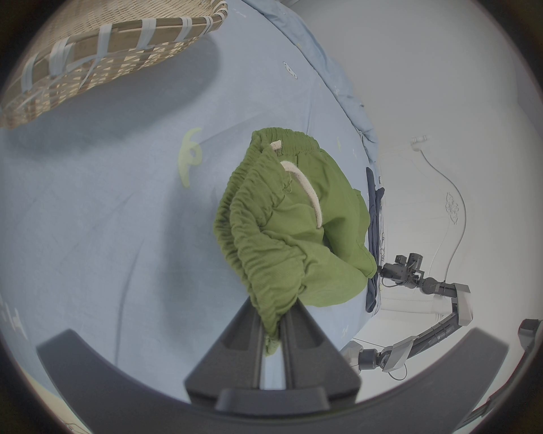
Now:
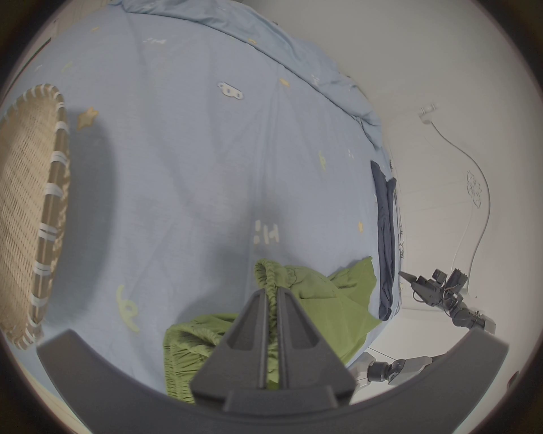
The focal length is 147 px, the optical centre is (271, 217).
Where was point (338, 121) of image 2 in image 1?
[347, 126]
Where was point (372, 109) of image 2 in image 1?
[373, 127]
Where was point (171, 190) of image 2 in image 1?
[258, 98]
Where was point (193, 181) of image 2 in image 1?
[272, 103]
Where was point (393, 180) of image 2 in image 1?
[381, 189]
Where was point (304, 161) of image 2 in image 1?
[329, 136]
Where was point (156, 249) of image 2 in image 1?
[240, 124]
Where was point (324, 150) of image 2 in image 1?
[339, 138]
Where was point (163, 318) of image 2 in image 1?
[223, 184]
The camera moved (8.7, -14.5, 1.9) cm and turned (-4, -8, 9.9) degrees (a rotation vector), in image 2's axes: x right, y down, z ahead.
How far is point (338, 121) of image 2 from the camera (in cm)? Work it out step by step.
In image 1: (347, 126)
Lens distortion: too large to triangulate
Depth ≈ 43.6 cm
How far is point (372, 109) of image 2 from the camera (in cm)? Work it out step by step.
In image 1: (373, 127)
Lens distortion: too large to triangulate
Depth ≈ 56.0 cm
